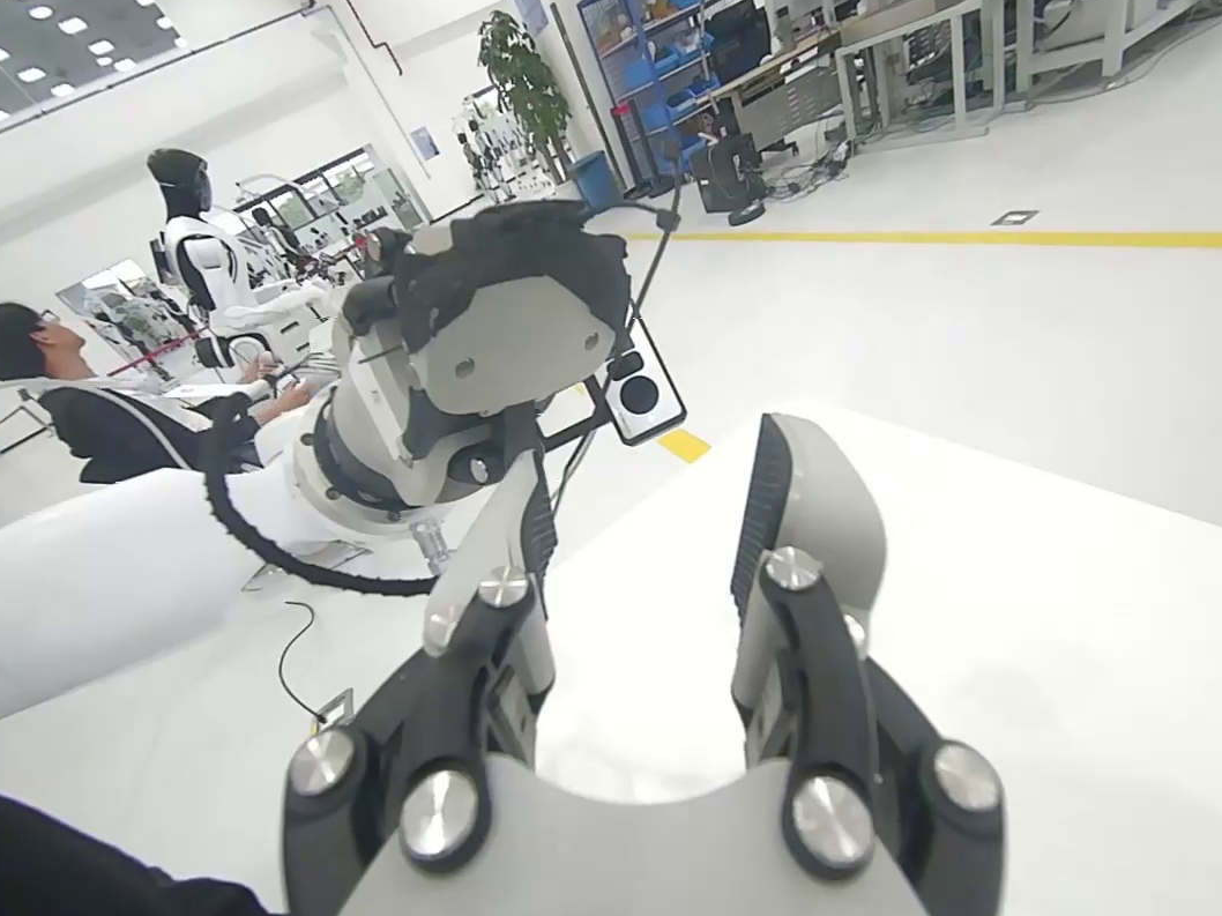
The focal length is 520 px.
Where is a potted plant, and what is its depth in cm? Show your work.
Location: (527, 87)
Opposite edges: (504, 108), (554, 81)
Apparent size = sqrt((554 - 504)^2 + (108 - 81)^2) = 57 px
Physical size: about 50.8 cm
Distance = focal length * physical size / apparent size = 520 * 50.8 / 57 = 463.4 cm
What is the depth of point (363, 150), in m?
5.119
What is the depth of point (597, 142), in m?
4.679
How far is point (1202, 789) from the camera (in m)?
0.235
